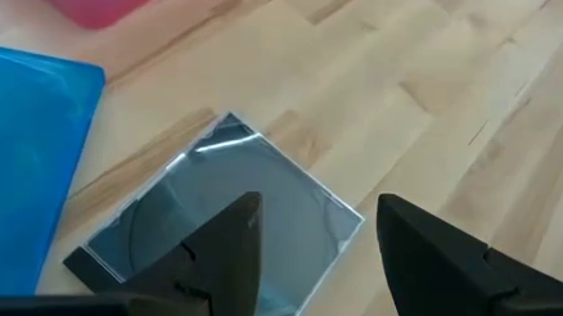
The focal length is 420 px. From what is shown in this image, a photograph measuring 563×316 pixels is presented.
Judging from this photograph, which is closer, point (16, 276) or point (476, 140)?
point (16, 276)

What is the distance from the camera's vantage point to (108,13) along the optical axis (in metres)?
0.312

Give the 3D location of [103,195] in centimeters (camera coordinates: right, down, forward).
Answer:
(-11.4, 2.4, 26.8)

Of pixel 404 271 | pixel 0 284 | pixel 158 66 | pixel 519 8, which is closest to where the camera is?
pixel 404 271

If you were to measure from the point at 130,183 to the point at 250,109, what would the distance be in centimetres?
10.5

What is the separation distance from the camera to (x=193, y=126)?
1.005 feet

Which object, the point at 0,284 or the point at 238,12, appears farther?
the point at 238,12

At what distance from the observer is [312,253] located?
0.291 meters

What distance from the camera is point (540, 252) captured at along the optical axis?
32.9 centimetres

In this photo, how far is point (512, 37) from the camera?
0.438 meters

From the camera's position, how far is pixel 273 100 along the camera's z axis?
0.335 metres

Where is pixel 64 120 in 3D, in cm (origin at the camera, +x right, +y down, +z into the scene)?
(-14.4, -2.5, 27.5)

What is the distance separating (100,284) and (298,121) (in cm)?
18.0

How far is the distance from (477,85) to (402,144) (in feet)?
0.379

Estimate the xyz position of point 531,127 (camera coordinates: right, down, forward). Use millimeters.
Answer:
(236, -29, 386)

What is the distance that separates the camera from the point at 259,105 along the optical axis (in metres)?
0.329

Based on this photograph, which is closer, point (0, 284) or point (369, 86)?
point (0, 284)

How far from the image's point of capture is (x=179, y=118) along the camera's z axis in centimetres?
30.6

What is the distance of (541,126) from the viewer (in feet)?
1.280

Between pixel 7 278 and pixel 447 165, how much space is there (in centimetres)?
31.9

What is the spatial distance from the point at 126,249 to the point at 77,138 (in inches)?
3.18

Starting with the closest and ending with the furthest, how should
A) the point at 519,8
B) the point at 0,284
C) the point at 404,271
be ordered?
the point at 404,271 < the point at 0,284 < the point at 519,8

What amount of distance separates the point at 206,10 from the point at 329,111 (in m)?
0.138
